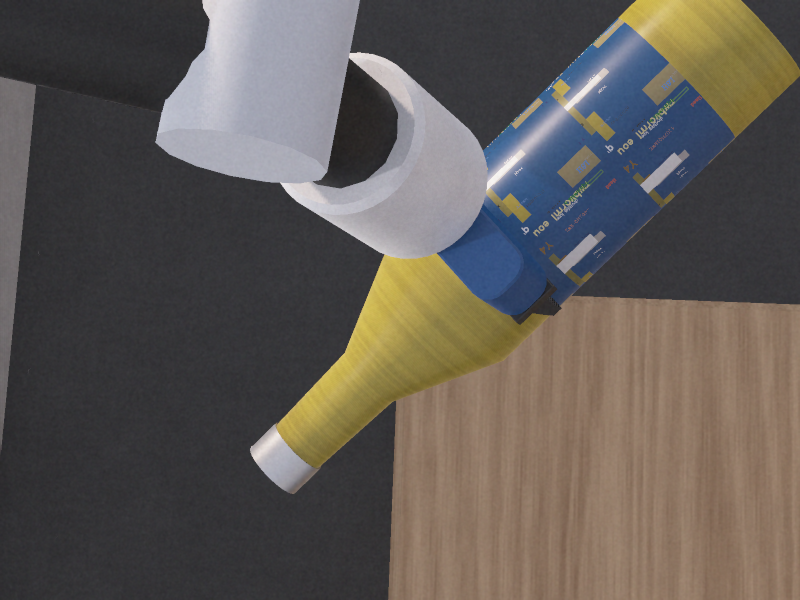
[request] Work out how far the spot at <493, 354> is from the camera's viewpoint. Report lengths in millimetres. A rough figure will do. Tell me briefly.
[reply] Approximately 785 mm.
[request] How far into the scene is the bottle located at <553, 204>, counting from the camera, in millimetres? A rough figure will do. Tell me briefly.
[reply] Depth: 760 mm.
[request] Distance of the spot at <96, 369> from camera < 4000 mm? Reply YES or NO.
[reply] YES.
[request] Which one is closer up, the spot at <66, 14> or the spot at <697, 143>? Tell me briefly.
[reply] Should be the spot at <66, 14>.
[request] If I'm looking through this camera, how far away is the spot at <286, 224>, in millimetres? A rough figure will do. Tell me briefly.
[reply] Estimated at 1633 mm.
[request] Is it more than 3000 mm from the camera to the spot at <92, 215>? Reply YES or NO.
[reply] NO.
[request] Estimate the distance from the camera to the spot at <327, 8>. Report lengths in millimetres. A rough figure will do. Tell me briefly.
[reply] It's roughly 554 mm from the lens.
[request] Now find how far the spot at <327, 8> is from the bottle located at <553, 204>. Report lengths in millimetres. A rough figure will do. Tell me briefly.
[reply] About 231 mm apart.
